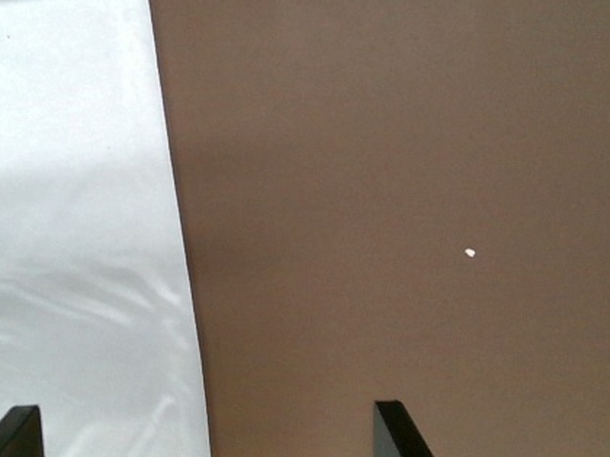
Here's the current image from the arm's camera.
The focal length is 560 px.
Depth reading at the surface at (6, 189)? Tell me briefly. -> Estimated at 56.4 centimeters.
Estimate the camera's range to the surface at (90, 215). Tell me briefly. -> 57.6 centimeters, roughly.
Give the depth of the surface at (405, 431) relative to the camera. Tell me briefly. -> Roughly 13.3 centimeters from the viewpoint.
